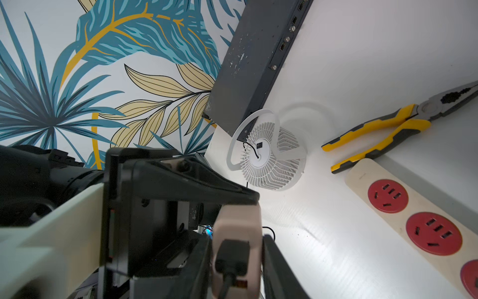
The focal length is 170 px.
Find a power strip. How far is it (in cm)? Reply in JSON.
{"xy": [418, 207], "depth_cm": 18.1}
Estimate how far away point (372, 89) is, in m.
0.266
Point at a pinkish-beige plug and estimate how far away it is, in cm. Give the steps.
Location: (238, 224)
Edges: (211, 251), (262, 251)
Size in the image = 262 - 211 = 51 px
Physical size ≈ 2.4 cm
Depth = focal length · physical size / size in the image = 170 · 2.4 / 51 = 8.0 cm
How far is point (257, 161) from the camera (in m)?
0.338
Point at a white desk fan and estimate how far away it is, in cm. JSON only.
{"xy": [267, 155], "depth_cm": 32.1}
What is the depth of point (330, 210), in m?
0.272
